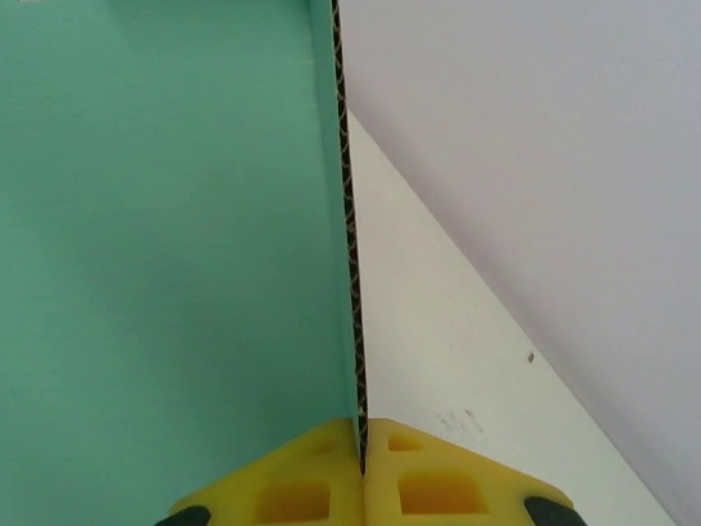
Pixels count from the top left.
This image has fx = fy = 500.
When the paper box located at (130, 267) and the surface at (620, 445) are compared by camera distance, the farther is the surface at (620, 445).
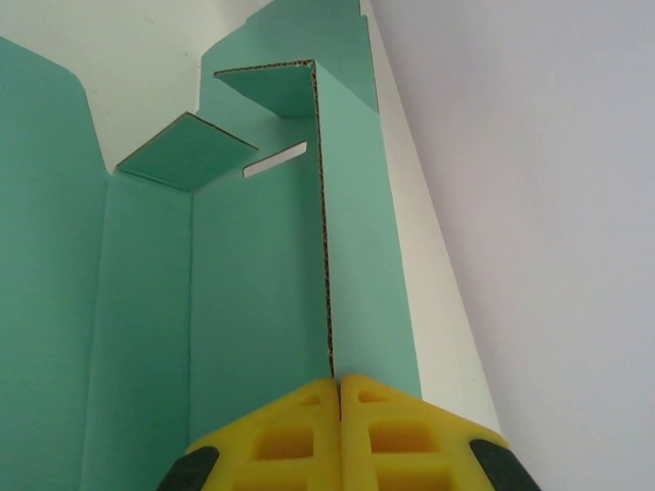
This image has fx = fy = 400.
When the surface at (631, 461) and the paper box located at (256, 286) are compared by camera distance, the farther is the surface at (631, 461).
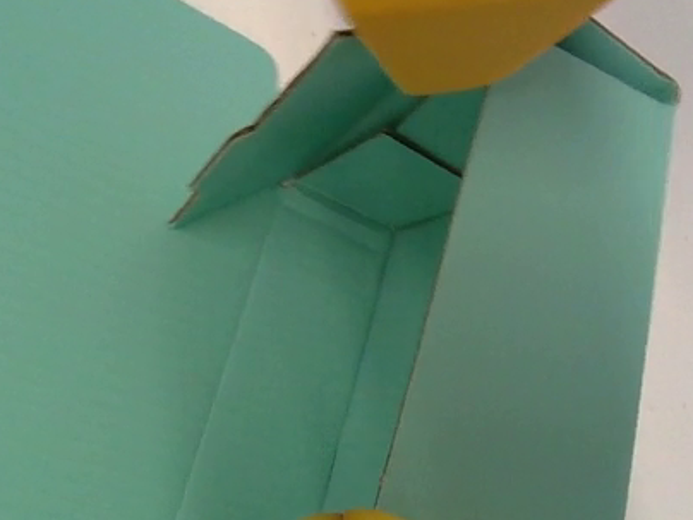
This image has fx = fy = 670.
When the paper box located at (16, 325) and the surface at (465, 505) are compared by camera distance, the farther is the paper box located at (16, 325).
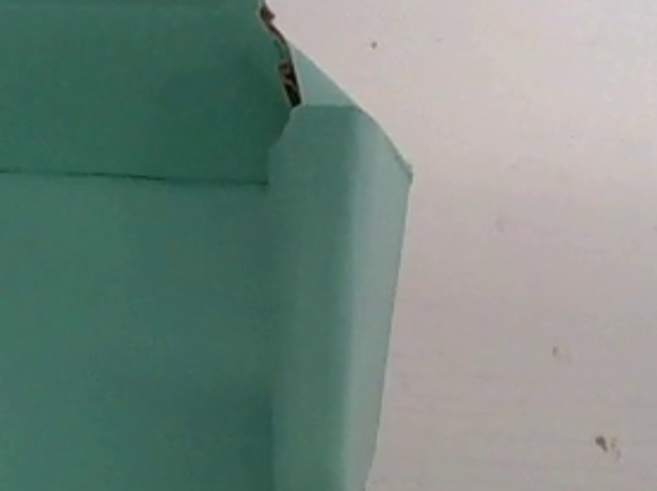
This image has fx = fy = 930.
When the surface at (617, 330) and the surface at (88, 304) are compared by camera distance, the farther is the surface at (617, 330).
